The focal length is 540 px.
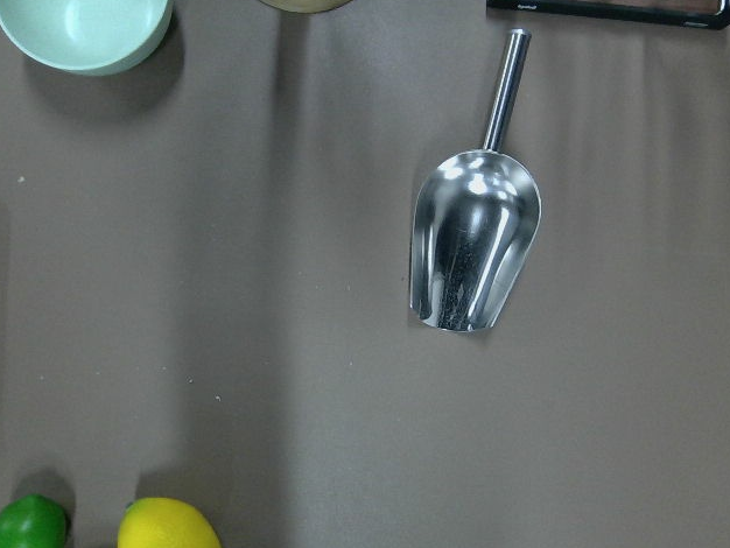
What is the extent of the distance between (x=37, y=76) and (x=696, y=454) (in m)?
0.648

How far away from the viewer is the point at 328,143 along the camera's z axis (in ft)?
1.510

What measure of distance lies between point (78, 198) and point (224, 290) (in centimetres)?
14.5

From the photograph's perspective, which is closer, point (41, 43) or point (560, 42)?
point (41, 43)

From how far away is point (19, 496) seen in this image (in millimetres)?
446

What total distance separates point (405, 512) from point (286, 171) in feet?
0.999

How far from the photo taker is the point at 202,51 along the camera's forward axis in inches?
18.08

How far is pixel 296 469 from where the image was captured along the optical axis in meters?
0.453

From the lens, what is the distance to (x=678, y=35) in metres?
0.471

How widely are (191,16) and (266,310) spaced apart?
26.0 cm

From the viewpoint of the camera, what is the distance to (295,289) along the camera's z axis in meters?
0.456

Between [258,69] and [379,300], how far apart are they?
8.79 inches

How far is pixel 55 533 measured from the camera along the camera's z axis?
0.422 metres

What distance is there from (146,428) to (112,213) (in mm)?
182

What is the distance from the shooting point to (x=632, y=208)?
0.466 meters

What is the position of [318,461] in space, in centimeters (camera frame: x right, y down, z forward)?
(-3.9, 15.7, 45.3)

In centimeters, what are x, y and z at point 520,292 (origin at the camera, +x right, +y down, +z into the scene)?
(13.3, 1.5, 46.1)

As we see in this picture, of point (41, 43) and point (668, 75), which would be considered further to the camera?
point (668, 75)

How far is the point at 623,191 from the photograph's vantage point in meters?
0.466

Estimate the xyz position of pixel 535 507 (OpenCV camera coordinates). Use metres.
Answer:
(0.144, 0.198, 0.457)
